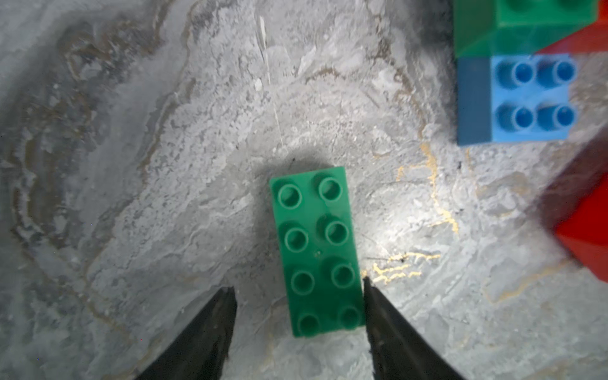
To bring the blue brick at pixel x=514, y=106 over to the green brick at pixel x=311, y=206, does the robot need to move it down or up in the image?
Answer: down
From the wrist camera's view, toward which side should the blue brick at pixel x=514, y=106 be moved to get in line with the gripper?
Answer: left
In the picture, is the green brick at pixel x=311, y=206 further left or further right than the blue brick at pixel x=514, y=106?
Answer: left
